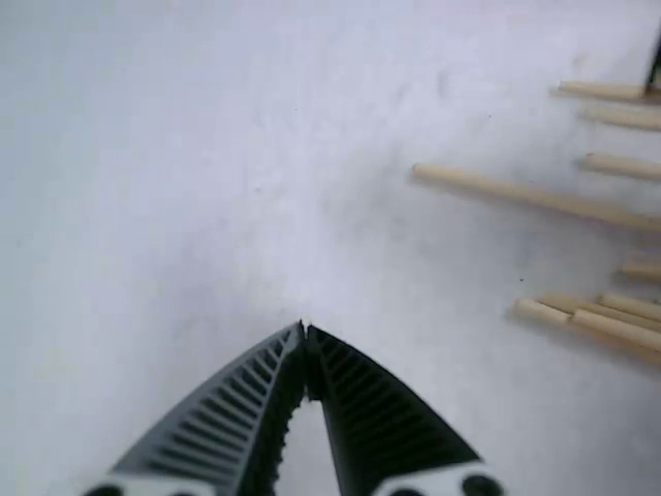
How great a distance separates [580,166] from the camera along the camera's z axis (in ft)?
0.55

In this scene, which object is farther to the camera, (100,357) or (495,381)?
(100,357)

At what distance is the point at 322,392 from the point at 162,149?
154 mm

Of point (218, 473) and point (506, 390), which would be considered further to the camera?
point (506, 390)

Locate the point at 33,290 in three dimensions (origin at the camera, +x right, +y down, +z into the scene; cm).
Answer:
(-13.1, 2.2, 21.6)

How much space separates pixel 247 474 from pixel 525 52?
0.18 m

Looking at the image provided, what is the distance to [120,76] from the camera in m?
0.24

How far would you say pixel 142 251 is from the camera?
206mm

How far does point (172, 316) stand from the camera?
0.19 meters

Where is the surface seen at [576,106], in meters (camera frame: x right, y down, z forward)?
(0.095, -0.050, 0.175)

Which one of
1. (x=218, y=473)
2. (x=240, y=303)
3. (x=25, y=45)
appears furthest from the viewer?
(x=25, y=45)

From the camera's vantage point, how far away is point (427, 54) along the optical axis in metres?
0.20

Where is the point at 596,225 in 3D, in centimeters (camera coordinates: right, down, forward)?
(9.4, -0.6, 16.1)

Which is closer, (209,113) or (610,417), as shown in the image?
(610,417)

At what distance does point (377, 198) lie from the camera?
18.4 centimetres

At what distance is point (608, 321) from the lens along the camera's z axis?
0.15 meters

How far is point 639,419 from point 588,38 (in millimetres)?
138

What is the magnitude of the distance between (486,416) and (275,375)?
0.08 metres

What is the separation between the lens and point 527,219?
16.8cm

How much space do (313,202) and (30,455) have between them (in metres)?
0.15

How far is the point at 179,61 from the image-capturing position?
0.764 feet

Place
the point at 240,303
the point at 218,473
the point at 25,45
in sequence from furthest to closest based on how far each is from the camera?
the point at 25,45, the point at 240,303, the point at 218,473

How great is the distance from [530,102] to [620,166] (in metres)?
0.04
